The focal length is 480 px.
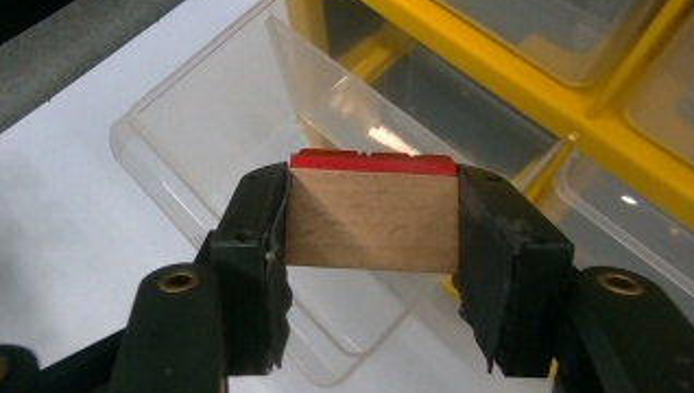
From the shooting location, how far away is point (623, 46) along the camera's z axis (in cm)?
12.0

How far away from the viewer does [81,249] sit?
0.359m

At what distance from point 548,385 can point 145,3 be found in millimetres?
1414

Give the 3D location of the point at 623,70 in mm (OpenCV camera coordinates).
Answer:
(68, -31, 120)

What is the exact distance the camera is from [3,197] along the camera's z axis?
38.3 cm

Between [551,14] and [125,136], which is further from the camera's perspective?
[125,136]

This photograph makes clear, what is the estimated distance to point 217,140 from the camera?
0.725 ft

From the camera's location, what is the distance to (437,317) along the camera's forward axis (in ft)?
1.064

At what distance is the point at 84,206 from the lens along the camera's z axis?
0.375 meters

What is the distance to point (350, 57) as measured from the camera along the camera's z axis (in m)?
0.256

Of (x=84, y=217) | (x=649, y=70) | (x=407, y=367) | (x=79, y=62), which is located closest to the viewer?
(x=649, y=70)

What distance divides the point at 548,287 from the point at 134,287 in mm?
338

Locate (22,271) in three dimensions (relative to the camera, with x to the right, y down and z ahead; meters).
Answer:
(-0.251, 0.059, 0.355)

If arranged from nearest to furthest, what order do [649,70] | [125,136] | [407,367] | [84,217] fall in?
[649,70] < [125,136] < [407,367] < [84,217]

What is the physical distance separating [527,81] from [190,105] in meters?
0.127

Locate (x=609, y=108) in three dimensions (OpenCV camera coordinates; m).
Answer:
(0.071, -0.024, 0.132)

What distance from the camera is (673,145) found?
0.406 ft

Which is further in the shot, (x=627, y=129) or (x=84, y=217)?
(x=84, y=217)

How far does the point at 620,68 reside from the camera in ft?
0.396

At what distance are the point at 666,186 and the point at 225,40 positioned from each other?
15.2cm

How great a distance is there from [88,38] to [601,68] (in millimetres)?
1465

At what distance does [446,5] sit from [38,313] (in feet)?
1.164

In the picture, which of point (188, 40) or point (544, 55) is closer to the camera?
point (544, 55)
